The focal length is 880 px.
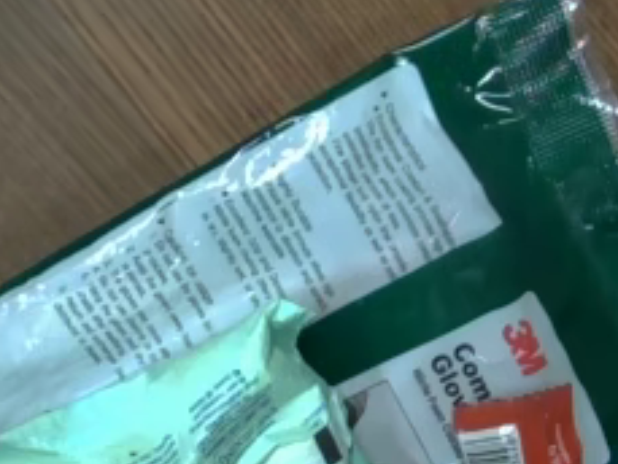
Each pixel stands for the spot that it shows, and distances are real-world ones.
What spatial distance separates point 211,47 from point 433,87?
0.202ft

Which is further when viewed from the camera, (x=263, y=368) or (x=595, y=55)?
(x=595, y=55)

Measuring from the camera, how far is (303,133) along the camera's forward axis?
23.5 cm

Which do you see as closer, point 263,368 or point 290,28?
point 263,368

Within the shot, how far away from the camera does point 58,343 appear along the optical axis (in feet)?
0.774

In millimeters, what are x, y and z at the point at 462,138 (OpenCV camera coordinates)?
(41, -25, 243)

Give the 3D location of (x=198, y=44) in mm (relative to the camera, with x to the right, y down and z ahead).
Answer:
(-31, -52, 243)

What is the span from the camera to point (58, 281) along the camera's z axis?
0.761ft

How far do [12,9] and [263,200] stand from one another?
88mm

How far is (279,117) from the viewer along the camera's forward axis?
0.812ft

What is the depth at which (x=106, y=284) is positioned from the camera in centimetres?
23.3

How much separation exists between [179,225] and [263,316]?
0.041 meters

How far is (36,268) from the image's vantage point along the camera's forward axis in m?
0.237

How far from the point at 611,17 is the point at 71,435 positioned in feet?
0.616

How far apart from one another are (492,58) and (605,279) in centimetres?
7.0

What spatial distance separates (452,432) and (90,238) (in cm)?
11.4

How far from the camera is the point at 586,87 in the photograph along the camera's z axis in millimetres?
243

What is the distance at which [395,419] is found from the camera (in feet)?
0.817

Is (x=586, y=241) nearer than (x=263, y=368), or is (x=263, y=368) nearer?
(x=263, y=368)

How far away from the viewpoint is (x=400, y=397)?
0.814ft

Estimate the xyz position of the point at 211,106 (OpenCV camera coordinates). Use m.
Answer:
(-0.028, -0.035, 0.246)
